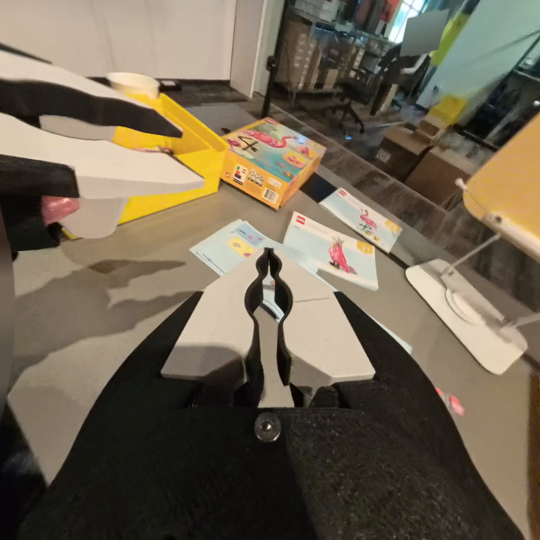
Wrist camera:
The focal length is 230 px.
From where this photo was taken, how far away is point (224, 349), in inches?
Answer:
About 2.8in from the camera.
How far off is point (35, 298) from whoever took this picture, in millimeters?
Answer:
Depth: 273mm.
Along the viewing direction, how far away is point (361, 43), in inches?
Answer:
The camera is 140.7in from point (361, 43).
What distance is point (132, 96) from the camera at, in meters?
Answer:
About 0.428m from the camera.
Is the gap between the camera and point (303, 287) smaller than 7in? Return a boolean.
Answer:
True
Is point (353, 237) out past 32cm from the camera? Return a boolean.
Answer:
True
